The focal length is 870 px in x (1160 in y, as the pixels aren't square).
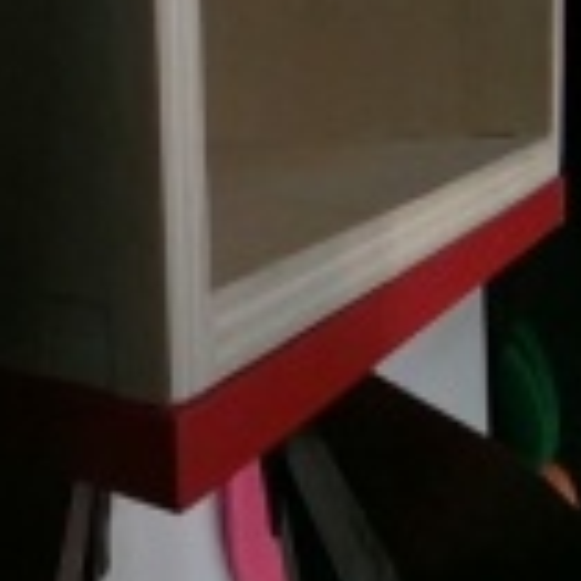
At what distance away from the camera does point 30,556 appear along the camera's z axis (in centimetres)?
8.5

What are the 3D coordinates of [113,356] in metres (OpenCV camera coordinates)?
(-0.016, 0.004, 0.076)

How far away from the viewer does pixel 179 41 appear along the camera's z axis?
0.070 meters

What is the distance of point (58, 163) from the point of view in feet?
0.248

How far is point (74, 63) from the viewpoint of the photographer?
0.240 ft

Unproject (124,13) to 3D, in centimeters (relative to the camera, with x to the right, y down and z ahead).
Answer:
(-1.4, -1.7, 7.0)

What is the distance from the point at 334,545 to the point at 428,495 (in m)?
0.014

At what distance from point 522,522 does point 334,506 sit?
0.070 ft

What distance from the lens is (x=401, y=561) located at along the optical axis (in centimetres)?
8.4

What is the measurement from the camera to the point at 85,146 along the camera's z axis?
2.91 inches

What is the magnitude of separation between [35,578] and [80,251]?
0.025m

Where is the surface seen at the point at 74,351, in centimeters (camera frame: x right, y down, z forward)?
(-2.0, 0.4, 7.8)

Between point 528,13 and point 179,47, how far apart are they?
9.5 cm

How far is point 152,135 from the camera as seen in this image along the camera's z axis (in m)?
0.071

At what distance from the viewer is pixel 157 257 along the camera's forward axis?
7.2cm

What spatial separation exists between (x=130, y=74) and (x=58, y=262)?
0.050 ft

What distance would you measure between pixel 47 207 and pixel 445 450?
0.051 meters

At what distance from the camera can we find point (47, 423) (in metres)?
0.080
